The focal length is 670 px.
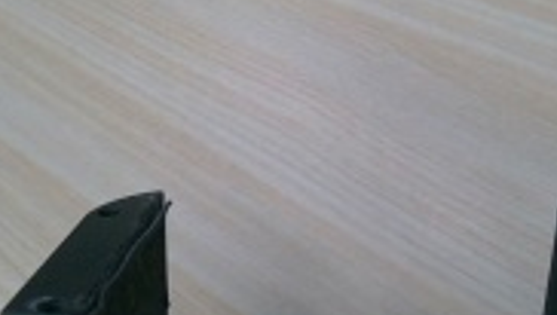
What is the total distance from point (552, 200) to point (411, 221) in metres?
0.030

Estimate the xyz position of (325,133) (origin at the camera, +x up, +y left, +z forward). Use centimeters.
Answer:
(0.6, -1.1, 16.0)

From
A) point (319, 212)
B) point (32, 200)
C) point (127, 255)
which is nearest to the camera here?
point (127, 255)

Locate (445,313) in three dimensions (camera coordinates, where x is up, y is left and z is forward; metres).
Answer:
(-0.032, -0.034, 0.132)

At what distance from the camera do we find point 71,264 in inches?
3.04

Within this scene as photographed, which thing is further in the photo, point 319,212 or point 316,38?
point 316,38

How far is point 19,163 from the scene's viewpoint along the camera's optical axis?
0.177 m

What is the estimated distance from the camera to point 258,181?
15.8cm

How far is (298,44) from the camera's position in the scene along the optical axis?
175 millimetres

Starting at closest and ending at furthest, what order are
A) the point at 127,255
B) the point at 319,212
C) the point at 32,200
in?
the point at 127,255, the point at 319,212, the point at 32,200

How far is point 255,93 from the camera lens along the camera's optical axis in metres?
0.171

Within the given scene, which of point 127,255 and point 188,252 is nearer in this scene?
point 127,255

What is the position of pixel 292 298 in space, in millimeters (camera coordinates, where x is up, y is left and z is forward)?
(-30, -3, 141)

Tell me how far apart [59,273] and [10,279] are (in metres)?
0.094

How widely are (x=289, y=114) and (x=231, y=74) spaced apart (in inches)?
0.84

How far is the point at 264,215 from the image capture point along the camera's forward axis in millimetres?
153

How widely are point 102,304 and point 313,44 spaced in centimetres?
11.7

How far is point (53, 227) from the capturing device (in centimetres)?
16.4

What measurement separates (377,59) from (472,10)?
0.089ft

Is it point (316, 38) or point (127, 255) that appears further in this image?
point (316, 38)

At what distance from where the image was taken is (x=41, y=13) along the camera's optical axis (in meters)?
0.204

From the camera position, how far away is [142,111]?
176 millimetres
